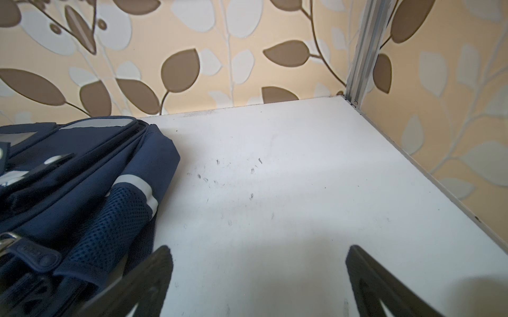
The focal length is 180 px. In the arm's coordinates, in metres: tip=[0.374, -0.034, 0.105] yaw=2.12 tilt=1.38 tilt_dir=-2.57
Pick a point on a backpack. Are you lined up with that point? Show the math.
Backpack: pixel (87, 173)
Where the gripper would land if lowered straight down: (265, 313)
Error right in the image ≈ -0.182 m
Error up in the image ≈ 0.091 m
Image right, in the arm's axes = (cos(yaw), sin(yaw)) = (cos(2.12), sin(2.12)) = (-0.522, 0.853)
Image up, in the arm's axes = (-sin(yaw), cos(yaw)) = (-0.853, -0.522)
Move = error right × image right + error up × image up = -0.182 × (-0.522, 0.853) + 0.091 × (-0.853, -0.522) = (0.017, -0.203) m
Goal = tip + move = (0.374, -0.034) + (0.017, -0.203) = (0.391, -0.237) m
Length of the move = √(0.017² + (-0.203)²) = 0.204 m
Lined up (within 0.02 m)? 0.204 ≥ 0.02, so no
